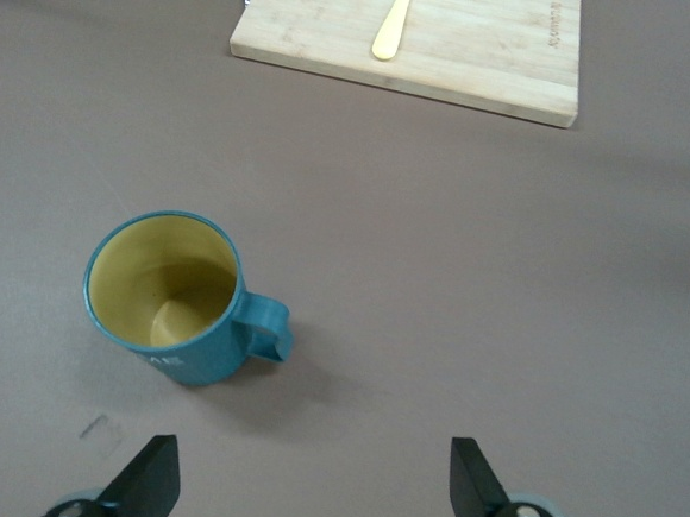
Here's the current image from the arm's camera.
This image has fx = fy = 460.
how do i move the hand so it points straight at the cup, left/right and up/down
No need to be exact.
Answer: left 5 inches, up 2 inches
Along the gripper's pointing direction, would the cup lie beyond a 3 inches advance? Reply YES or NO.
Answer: YES
